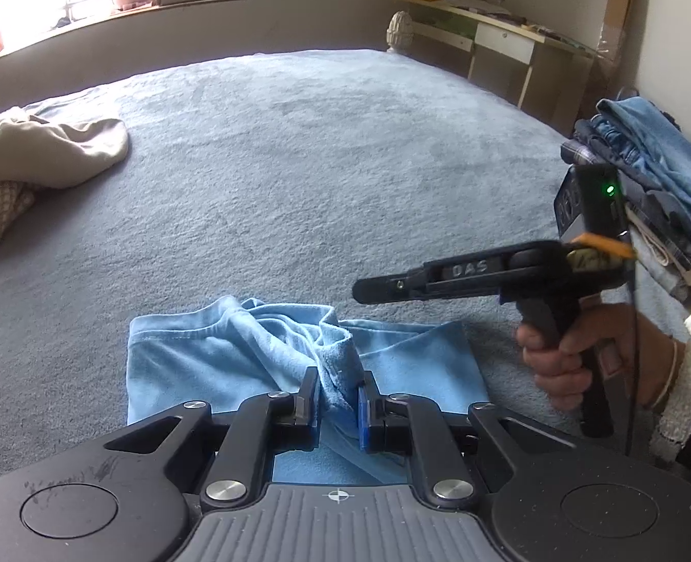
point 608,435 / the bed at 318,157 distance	433 mm.
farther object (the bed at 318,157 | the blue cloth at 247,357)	The bed.
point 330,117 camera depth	568 mm.
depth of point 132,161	439 mm.
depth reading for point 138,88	678 mm.
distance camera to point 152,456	64 mm.
